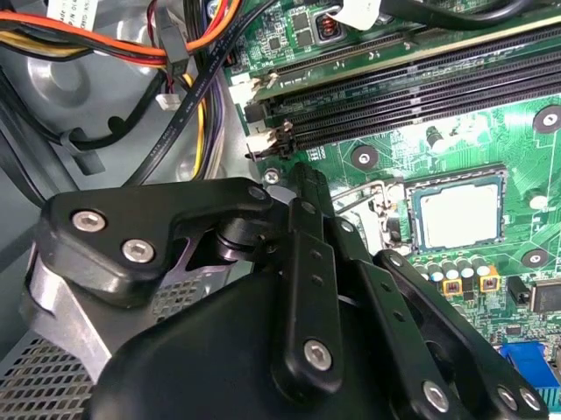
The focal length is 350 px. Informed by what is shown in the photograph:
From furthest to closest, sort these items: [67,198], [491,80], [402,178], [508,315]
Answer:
[508,315] → [402,178] → [491,80] → [67,198]

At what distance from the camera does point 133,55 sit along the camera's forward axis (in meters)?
0.104

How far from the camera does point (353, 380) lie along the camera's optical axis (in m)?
0.070

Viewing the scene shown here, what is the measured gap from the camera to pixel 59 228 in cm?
6.6

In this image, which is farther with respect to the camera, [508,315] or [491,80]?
[508,315]

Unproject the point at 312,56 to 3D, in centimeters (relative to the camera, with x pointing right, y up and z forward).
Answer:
(1.3, 6.0, 13.6)

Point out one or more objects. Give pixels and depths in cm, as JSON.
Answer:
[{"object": "cpu", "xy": [459, 215], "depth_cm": 16.2}]

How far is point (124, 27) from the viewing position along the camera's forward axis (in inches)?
5.88

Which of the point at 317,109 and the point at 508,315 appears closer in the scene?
the point at 317,109

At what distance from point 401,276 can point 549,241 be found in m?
0.112

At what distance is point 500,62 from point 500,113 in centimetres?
2.1

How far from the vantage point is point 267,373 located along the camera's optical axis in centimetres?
6.3

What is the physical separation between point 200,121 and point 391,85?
3.17 inches

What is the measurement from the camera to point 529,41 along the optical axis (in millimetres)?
124

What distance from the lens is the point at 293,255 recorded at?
8.8 centimetres

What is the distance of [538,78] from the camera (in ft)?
0.427

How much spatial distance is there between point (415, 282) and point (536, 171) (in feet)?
0.296

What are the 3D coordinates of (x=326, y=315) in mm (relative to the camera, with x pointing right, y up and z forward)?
(10, -23, 74)
